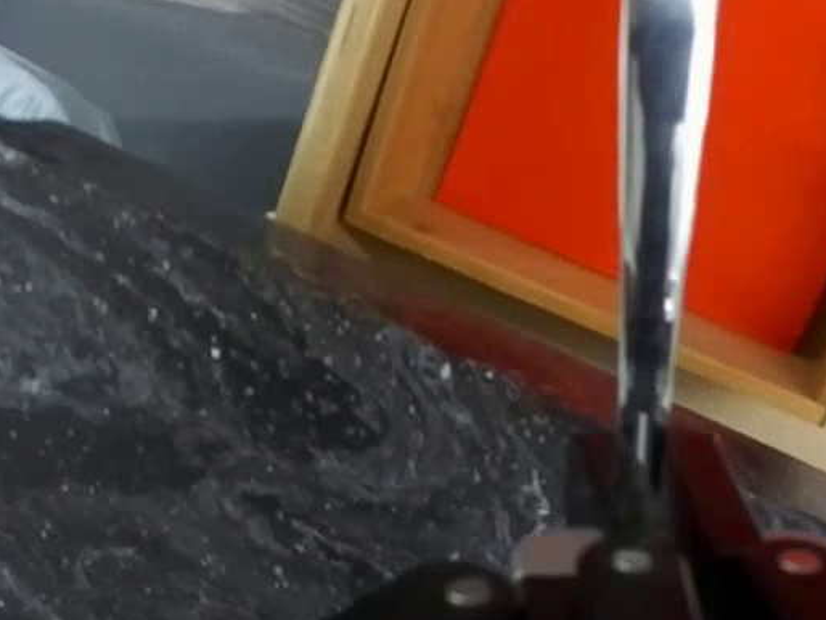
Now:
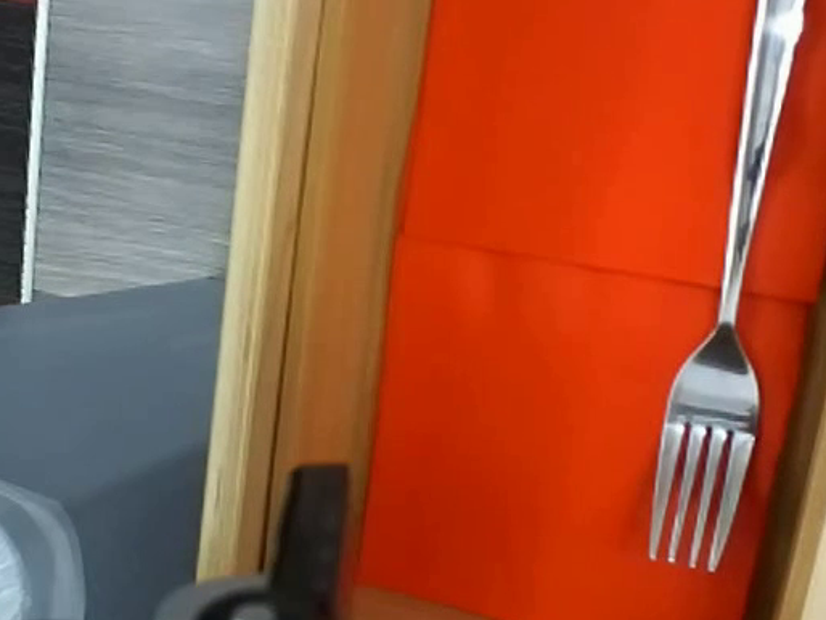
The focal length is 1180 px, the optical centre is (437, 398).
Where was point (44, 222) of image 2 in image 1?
out of view
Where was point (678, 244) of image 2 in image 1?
out of view
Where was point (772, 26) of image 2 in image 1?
out of view
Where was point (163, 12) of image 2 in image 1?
out of view
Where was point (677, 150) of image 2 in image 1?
out of view
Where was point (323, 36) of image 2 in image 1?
out of view
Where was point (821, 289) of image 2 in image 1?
out of view
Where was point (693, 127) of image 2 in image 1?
out of view
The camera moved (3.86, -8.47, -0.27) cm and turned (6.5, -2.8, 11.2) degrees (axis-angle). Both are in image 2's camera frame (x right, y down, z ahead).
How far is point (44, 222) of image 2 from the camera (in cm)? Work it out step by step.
Match in image 1: out of view, so can't triangulate
Depth by eye ≈ 127.2 cm
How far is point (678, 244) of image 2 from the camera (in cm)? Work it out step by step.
Match in image 1: out of view, so can't triangulate
Depth by eye ≈ 34.8 cm
